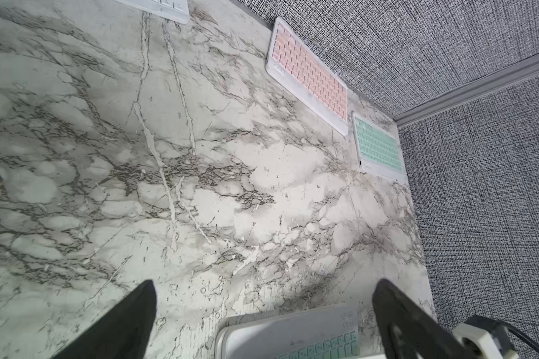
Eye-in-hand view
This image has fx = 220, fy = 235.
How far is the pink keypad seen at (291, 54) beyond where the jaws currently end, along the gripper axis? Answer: 43.9 cm
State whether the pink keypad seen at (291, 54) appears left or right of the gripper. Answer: right
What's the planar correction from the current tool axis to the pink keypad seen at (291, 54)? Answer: 6.1 cm to the right; 7.2 cm up
